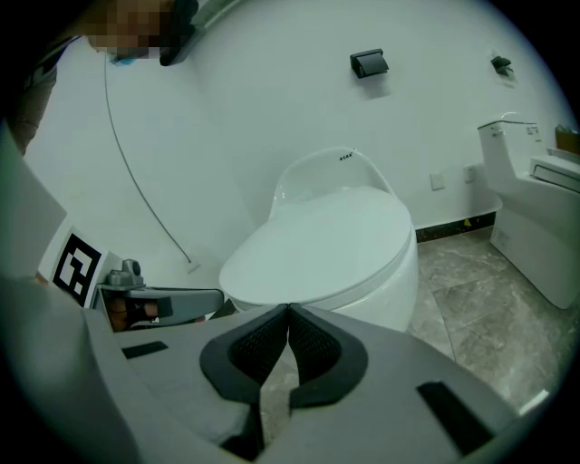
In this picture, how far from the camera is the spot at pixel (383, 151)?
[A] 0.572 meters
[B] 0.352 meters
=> A
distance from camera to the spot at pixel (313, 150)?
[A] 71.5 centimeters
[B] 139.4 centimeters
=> A
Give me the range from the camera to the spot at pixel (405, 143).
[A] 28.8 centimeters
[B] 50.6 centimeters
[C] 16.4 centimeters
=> B
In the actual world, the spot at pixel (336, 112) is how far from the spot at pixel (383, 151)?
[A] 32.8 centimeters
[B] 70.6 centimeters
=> A
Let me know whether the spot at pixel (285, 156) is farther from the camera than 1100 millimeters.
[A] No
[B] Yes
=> A
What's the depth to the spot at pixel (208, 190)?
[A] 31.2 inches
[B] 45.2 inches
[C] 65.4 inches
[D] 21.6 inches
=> A
